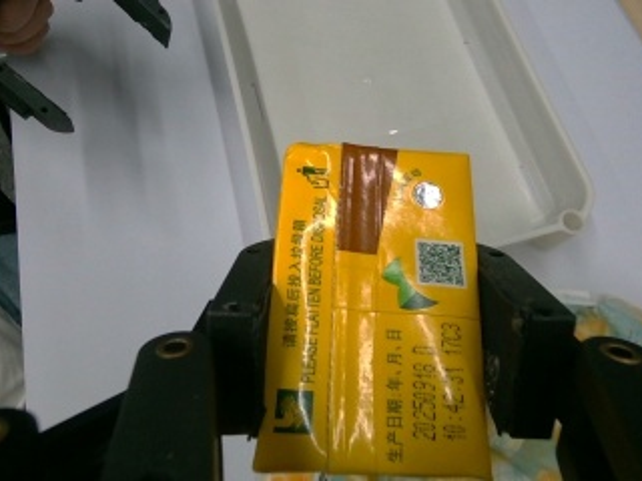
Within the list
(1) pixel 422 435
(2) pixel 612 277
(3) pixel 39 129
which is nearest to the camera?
(1) pixel 422 435

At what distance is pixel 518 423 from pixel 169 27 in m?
0.278

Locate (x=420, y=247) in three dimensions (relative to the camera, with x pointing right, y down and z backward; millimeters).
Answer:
(20, 1, -86)

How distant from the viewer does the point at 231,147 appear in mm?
324

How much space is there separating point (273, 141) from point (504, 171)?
16.9 centimetres

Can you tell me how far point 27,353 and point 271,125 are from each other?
0.223 m

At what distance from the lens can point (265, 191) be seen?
0.277 m

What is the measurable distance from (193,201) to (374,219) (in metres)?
0.244

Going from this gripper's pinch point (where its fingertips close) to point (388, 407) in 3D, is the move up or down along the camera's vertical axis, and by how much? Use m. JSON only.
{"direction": "down", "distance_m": 0.023}

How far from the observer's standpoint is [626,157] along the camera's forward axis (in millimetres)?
321

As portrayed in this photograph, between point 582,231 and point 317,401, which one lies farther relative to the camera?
point 582,231

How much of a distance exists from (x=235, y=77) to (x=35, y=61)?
0.180m

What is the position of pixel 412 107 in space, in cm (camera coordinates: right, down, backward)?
(7.0, -10.2, -33.2)

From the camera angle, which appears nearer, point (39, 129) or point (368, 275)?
point (368, 275)

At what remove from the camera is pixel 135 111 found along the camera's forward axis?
33.4 cm

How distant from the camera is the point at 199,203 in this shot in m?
0.309

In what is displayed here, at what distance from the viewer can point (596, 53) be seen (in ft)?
1.155

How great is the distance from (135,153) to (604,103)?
0.362 meters

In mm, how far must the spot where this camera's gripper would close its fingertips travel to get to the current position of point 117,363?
222

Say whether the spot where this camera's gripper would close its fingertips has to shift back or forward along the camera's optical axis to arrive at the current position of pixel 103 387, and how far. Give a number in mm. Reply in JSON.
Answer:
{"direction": "forward", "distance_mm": 155}

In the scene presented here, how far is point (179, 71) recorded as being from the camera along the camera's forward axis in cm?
34.6

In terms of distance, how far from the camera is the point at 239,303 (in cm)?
7.2

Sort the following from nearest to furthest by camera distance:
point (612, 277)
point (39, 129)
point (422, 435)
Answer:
point (422, 435)
point (612, 277)
point (39, 129)

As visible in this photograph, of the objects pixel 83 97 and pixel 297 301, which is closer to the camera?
pixel 297 301

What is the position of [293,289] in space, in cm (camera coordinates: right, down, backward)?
(-0.5, 0.9, -8.3)

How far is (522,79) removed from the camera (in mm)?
304

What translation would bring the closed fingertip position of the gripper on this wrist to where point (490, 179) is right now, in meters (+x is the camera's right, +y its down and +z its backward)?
(0.112, -0.051, -0.199)
